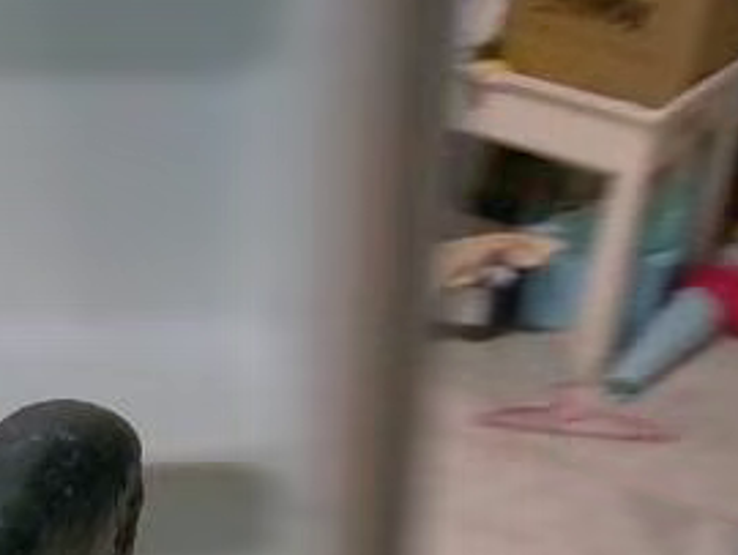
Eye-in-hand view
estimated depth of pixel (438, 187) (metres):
0.328
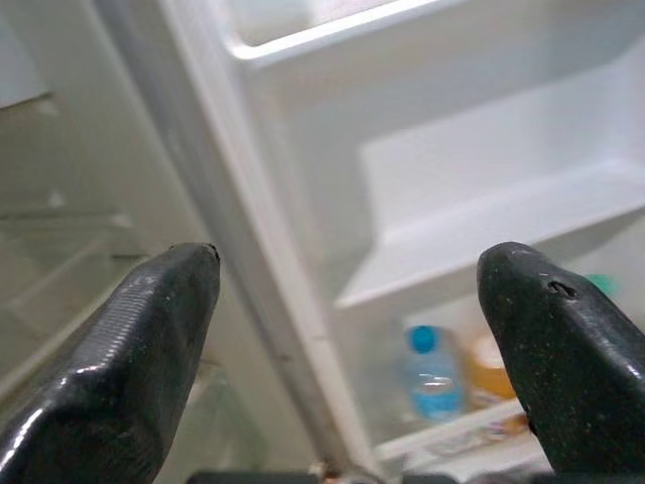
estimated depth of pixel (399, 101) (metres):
0.327
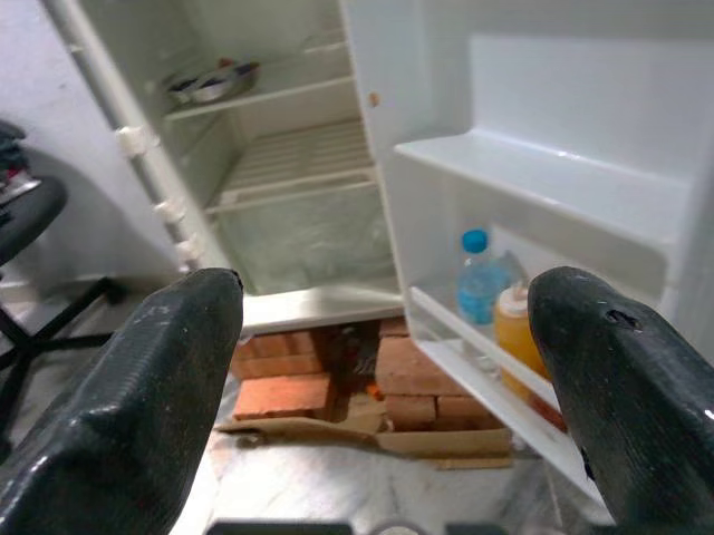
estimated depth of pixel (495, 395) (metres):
0.572
